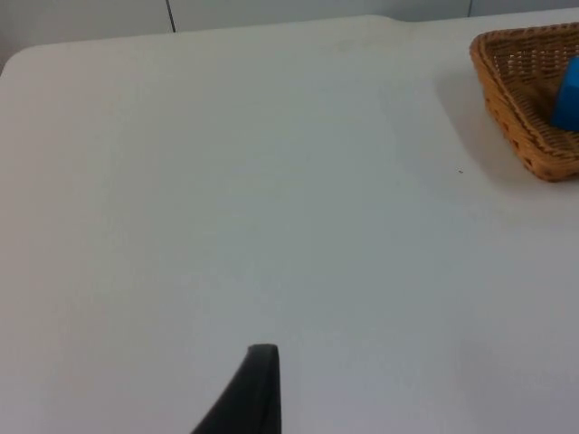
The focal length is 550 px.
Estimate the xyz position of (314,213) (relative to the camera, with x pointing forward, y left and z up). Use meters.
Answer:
(0.525, -0.020, 0.012)

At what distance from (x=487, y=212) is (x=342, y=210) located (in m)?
0.13

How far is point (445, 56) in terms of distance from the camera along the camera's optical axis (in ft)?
2.25

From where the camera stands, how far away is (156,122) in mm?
625

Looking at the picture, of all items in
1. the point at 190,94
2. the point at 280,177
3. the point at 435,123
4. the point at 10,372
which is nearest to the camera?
the point at 10,372

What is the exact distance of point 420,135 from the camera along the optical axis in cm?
59.2

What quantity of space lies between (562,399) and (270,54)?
0.51 metres

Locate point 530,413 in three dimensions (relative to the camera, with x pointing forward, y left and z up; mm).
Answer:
(393, -167, -131)

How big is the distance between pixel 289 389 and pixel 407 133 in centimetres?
31.3

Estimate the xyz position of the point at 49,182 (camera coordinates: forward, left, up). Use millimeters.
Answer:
(567, 247, 45)

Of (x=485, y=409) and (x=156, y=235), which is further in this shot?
(x=156, y=235)

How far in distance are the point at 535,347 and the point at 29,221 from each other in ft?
1.51

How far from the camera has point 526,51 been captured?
59.8 cm

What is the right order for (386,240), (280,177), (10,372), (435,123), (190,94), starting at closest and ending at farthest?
(10,372), (386,240), (280,177), (435,123), (190,94)

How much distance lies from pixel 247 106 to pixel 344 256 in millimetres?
242

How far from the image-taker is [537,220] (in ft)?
1.67

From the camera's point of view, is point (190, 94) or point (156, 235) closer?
point (156, 235)

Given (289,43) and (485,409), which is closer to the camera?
(485,409)

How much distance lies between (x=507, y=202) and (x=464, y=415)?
0.22 metres

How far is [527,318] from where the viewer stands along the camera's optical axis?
443mm

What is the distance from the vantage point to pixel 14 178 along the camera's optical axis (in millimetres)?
574

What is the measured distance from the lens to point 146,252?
50.2cm

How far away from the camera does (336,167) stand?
56.5 cm
